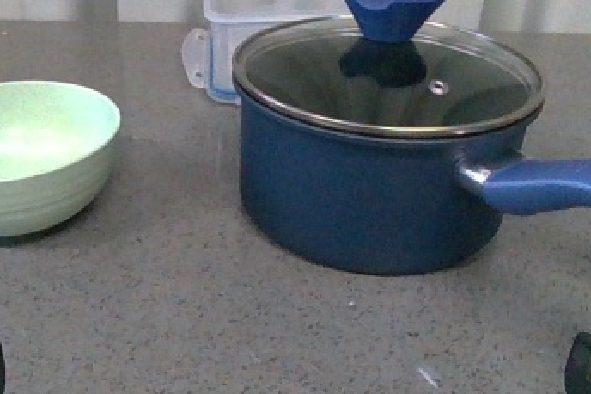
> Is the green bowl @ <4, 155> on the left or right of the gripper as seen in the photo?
left
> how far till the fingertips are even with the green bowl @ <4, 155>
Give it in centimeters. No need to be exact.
32 cm
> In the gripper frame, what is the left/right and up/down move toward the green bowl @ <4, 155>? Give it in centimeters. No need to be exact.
15 cm to the left, then 13 cm down
